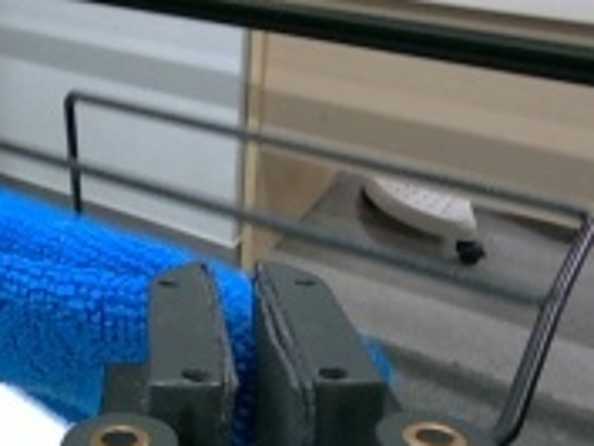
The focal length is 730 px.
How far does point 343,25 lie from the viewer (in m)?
1.059

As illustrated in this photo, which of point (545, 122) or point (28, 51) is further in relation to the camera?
point (28, 51)

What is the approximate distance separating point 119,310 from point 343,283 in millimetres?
1664

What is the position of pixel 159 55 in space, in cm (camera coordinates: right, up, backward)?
(-29.6, 35.8, -155.9)

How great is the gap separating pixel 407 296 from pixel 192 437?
169.2 cm

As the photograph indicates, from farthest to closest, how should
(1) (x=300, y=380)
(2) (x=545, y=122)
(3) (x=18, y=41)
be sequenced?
(3) (x=18, y=41)
(2) (x=545, y=122)
(1) (x=300, y=380)

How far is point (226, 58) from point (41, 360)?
4.692 ft

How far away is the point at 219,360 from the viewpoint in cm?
7.7

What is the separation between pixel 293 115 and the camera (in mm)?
1557

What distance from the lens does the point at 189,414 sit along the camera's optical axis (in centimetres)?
7.2

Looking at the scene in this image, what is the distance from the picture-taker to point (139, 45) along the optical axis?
156.7cm

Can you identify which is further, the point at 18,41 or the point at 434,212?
the point at 434,212

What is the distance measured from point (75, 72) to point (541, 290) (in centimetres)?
118.7

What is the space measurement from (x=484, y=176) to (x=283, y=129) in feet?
1.366

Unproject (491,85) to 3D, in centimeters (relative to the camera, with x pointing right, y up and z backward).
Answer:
(32.6, 23.5, -135.6)

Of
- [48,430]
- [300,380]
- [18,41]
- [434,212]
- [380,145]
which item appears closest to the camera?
[300,380]

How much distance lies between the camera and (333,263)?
1.839 metres

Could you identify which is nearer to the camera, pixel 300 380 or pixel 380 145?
pixel 300 380

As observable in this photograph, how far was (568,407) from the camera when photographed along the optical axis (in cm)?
146.2

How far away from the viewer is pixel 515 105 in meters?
1.351

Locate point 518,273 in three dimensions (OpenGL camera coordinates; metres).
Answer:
(0.514, -0.124, -1.845)

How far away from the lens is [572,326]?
5.538 feet

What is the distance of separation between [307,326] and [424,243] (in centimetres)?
187.3
